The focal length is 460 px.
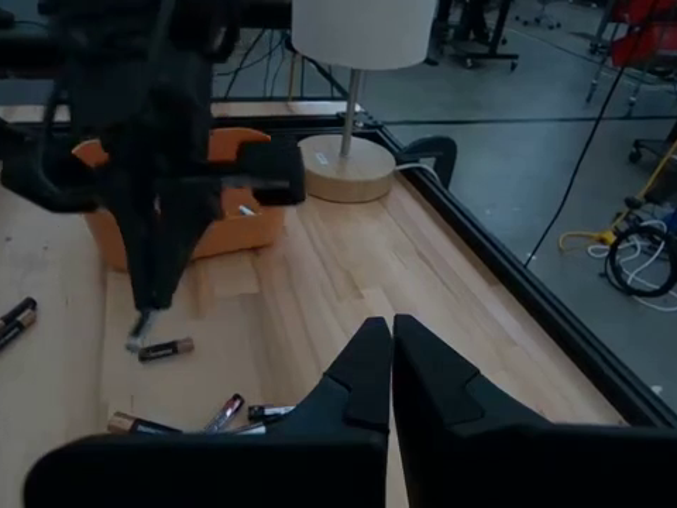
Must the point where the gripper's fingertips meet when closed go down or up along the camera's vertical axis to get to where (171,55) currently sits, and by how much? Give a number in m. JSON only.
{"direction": "up", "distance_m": 0.128}

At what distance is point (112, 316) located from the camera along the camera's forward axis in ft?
1.274

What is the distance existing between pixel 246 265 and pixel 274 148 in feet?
0.672

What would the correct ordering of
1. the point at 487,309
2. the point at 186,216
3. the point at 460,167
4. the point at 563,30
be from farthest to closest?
the point at 563,30
the point at 460,167
the point at 487,309
the point at 186,216

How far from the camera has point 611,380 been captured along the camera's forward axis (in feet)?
1.246

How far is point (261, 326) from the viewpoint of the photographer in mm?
401

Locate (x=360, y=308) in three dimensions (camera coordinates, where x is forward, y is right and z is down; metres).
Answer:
(0.435, 0.020, 0.052)

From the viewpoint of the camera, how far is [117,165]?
0.269 metres

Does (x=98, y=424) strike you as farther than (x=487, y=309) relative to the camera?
No

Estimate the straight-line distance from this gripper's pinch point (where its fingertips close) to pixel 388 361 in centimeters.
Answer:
2.9

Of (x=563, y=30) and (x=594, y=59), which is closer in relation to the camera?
(x=594, y=59)

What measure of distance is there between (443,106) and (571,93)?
143.6 centimetres

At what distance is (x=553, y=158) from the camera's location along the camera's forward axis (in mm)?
2909

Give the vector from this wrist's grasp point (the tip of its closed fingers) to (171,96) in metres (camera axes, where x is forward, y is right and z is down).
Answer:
(0.140, -0.101, -0.105)

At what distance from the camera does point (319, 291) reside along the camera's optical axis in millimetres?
446

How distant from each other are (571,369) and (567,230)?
204.6 cm

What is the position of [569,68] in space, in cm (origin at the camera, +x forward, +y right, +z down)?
(469.0, 236.1, -190.1)

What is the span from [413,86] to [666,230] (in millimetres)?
2380

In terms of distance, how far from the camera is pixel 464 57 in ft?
14.596

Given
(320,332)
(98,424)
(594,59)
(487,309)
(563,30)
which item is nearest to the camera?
(98,424)

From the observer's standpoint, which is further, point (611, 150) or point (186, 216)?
point (611, 150)

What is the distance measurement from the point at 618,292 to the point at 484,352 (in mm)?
1792

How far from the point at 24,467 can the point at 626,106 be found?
4.439 metres

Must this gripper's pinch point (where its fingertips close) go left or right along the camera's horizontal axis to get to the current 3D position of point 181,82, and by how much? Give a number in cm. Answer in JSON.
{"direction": "left", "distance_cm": 9.7}

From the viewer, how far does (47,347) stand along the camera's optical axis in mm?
356

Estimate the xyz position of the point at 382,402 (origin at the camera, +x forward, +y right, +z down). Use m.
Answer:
(0.065, 0.006, 0.021)

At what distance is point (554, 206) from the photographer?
240.8cm
